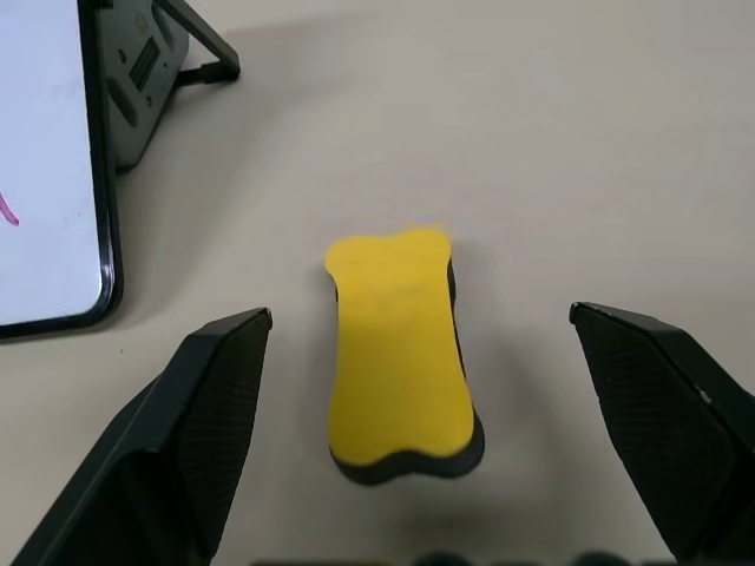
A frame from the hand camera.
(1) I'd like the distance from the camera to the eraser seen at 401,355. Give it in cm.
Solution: 11.1 centimetres
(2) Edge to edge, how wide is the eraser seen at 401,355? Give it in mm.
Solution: 29 millimetres
